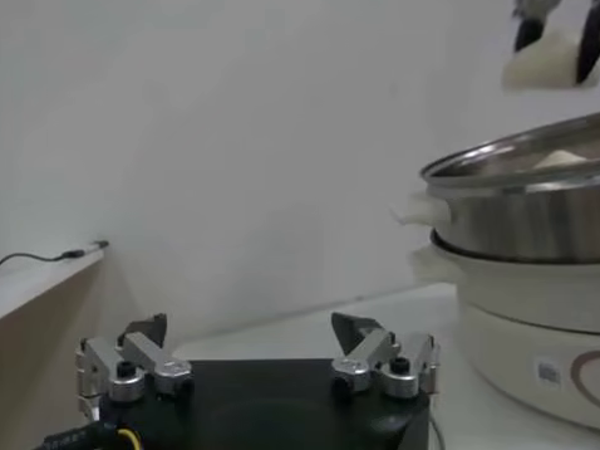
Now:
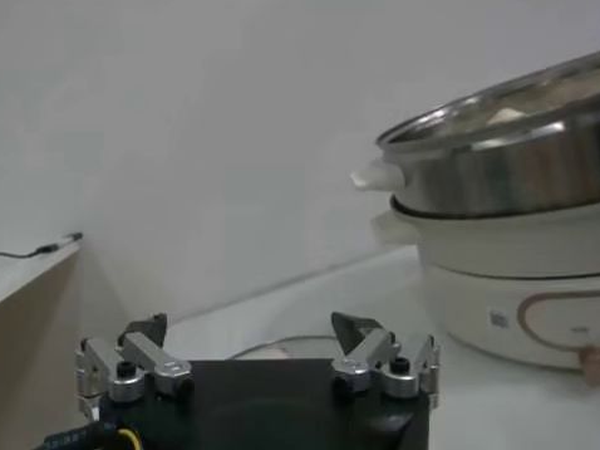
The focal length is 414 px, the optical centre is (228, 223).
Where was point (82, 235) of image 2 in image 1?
[108, 244]
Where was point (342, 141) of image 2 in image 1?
[378, 169]
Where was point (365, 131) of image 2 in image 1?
[403, 161]
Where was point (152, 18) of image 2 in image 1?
[197, 34]
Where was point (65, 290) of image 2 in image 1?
[86, 297]
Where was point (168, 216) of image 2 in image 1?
[195, 231]
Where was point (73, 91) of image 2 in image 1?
[113, 100]
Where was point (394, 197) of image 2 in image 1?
[435, 233]
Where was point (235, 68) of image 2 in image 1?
[275, 89]
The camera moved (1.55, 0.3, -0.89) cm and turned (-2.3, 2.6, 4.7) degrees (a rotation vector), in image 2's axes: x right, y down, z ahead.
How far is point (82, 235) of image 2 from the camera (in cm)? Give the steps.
Same point in image 1: (108, 244)
Lens distortion: small
Without the rotation = (108, 244) rotated by (2.3, -2.6, -4.7) degrees = (89, 238)
Disparity in x = 89 - 82 = 7 px, too small to triangulate
Depth by eye ≈ 75.7 cm
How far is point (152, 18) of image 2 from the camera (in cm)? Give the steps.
Same point in image 1: (197, 34)
Lens distortion: small
Without the rotation = (197, 34) rotated by (2.3, -2.6, -4.7) degrees = (161, 17)
Disparity in x = 161 - 152 = 9 px, too small to triangulate
Depth by eye ≈ 66.8 cm
